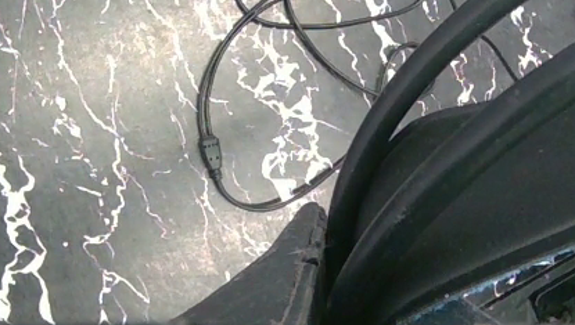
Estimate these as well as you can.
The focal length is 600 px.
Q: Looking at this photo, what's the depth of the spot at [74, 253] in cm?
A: Estimated at 45.5 centimetres.
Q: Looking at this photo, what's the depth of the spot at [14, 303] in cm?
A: Estimated at 44.5 centimetres.
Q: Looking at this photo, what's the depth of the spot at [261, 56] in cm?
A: Estimated at 48.8 centimetres.
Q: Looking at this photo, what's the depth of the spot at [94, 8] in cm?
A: Estimated at 44.7 centimetres.
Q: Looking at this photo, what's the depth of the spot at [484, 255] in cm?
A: Estimated at 7.8 centimetres.
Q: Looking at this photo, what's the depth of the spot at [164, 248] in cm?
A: Estimated at 47.5 centimetres.
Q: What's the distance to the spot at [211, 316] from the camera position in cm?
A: Approximately 8.1 centimetres.
